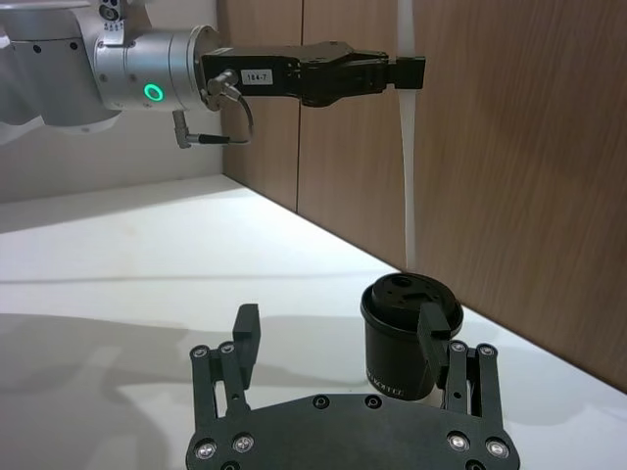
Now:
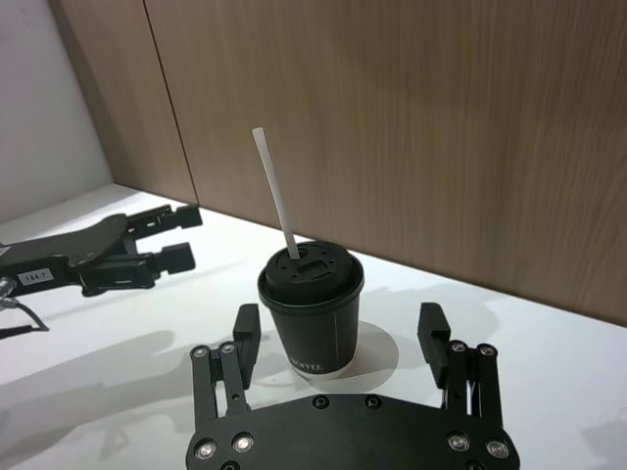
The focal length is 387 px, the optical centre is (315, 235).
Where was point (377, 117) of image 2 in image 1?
[501, 172]
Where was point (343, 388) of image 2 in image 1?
hidden
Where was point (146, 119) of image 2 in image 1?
[271, 126]
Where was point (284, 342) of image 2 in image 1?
[369, 358]
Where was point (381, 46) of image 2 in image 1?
[524, 108]
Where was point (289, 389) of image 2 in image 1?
hidden
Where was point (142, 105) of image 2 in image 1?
[271, 113]
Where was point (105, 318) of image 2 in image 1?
[203, 292]
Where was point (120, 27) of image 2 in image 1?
[273, 44]
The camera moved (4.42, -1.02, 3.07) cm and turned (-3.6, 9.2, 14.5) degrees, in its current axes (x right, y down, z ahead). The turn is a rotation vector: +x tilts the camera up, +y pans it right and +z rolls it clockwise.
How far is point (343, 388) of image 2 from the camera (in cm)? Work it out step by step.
Same point in image 1: hidden, so can't triangulate
Estimated depth ≈ 33.7 cm
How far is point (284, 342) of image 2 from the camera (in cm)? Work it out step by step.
Same point in image 1: (369, 358)
Lens distortion: small
Without the rotation = (369, 358) rotated by (3.6, -9.2, -14.5) degrees = (332, 321)
Shift in x = 332 - 284 = 48 px
Pixels from centre = 332 - 315 = 17 px
Depth = (focal length * move right - pixels from centre * move ahead) / shift = (387 * 4.42 - 17 * 3.07) / 48 = (1710.54 - 52.19) / 48 = 1658.35 / 48 = 34.5 cm
